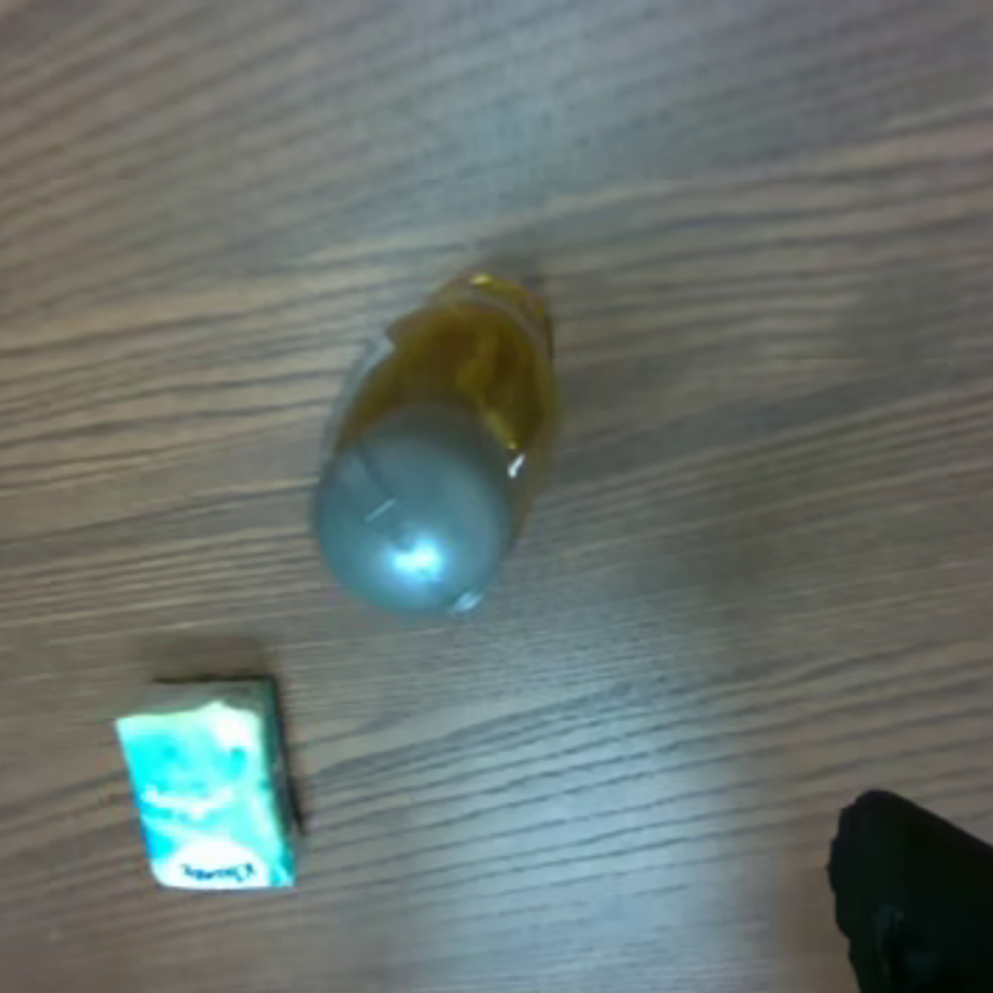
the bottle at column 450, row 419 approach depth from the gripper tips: 6.3cm.
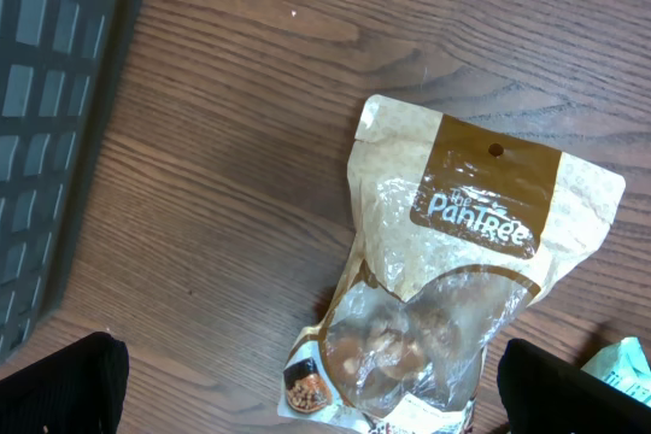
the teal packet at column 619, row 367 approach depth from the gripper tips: 9.4cm.
